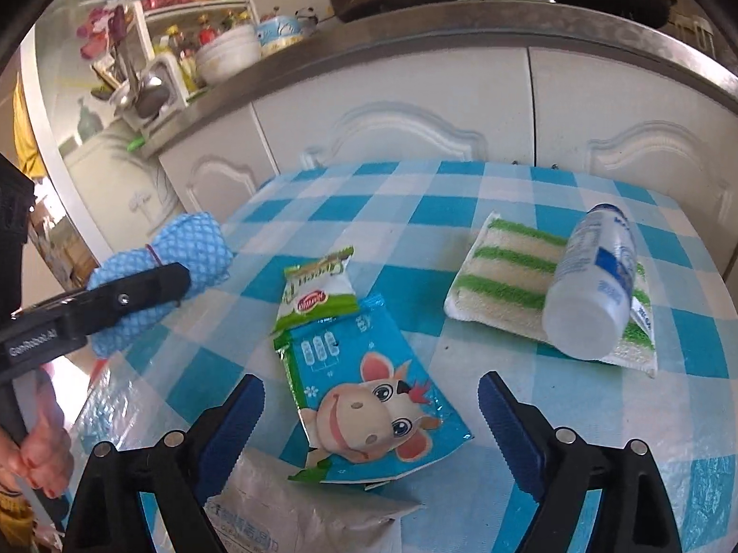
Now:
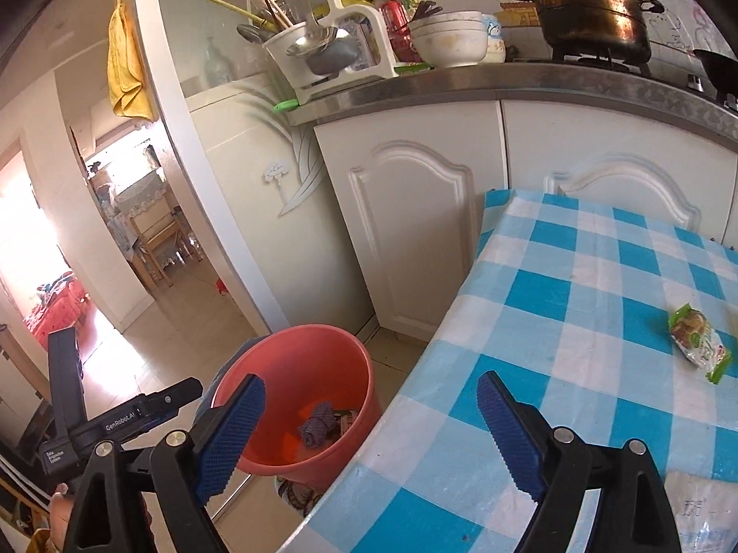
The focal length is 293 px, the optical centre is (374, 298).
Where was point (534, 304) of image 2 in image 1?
hidden
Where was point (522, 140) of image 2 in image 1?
[275, 130]
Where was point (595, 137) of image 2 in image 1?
[330, 102]
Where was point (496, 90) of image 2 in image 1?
[244, 95]
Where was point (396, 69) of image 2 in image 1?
[187, 99]
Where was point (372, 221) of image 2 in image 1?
hidden
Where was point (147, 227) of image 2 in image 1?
[79, 257]
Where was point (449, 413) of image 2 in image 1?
[123, 356]
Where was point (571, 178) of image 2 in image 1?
[324, 148]
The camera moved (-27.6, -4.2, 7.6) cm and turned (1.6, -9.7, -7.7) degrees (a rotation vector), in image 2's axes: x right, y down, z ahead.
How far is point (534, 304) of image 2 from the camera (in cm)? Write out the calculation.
Match in image 1: hidden, so can't triangulate
Depth ≈ 22.7 cm
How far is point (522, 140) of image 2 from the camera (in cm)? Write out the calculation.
Match in image 1: (275, 130)
Lens distortion: too large to triangulate
Depth ≈ 34.8 cm
